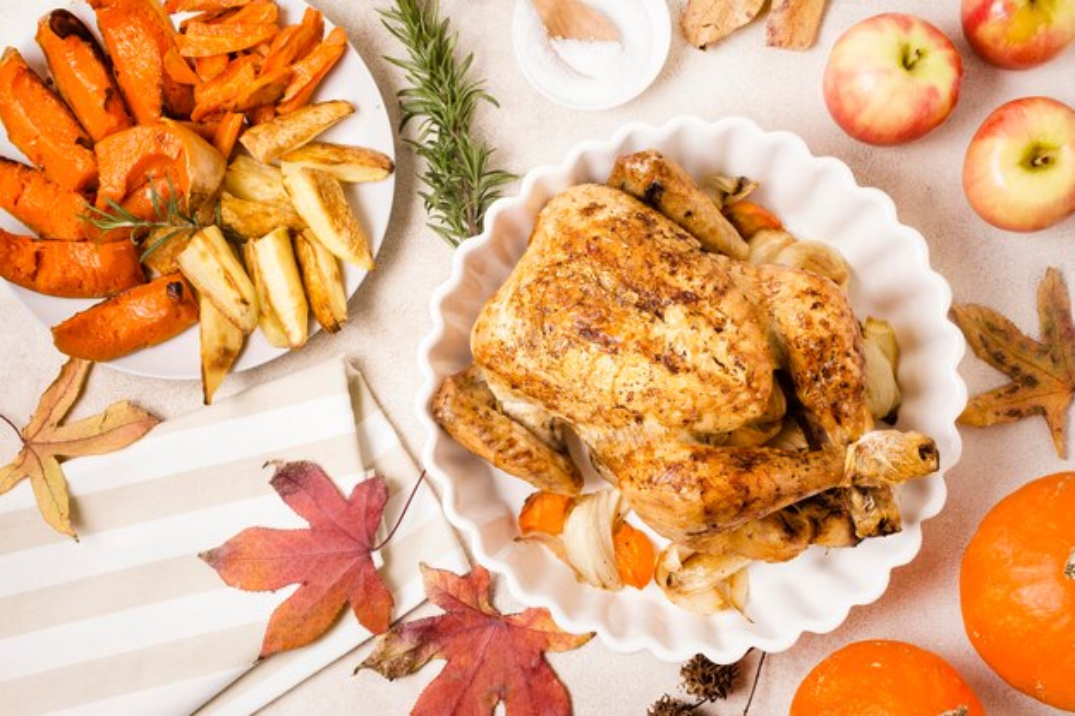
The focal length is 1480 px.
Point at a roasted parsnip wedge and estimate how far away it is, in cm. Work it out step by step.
Position in the image: (282, 284)
Edges: (267, 234), (299, 345)
Size in the image = sqrt((299 - 267)^2 + (345 - 234)^2) = 116 px
Physical size ≈ 6.5 cm
Distance = focal length * physical size / size in the image = 1480 * 6.5 / 116 = 82.9 cm
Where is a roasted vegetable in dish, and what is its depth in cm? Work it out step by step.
Position in the image: (129, 320)
Edges: (57, 347), (193, 297)
Size in the image = sqrt((193 - 57)^2 + (347 - 297)^2) = 145 px
Physical size ≈ 8.0 cm
Distance = focal length * physical size / size in the image = 1480 * 8.0 / 145 = 81.7 cm
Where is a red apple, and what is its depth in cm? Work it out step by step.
Position in the image: (892, 79)
Edges: (828, 105), (957, 52)
Size in the image = sqrt((957 - 828)^2 + (105 - 52)^2) = 139 px
Physical size ≈ 7.6 cm
Distance = focal length * physical size / size in the image = 1480 * 7.6 / 139 = 80.9 cm
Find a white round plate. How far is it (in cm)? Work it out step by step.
Position in the image: (871, 294)
Edges: (557, 618), (856, 186)
Size in the image = sqrt((856 - 557)^2 + (618 - 186)^2) = 525 px
Physical size ≈ 27.6 cm
Distance = focal length * physical size / size in the image = 1480 * 27.6 / 525 = 77.8 cm
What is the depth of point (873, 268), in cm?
79.0
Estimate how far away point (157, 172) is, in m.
0.83
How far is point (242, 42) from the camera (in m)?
0.82
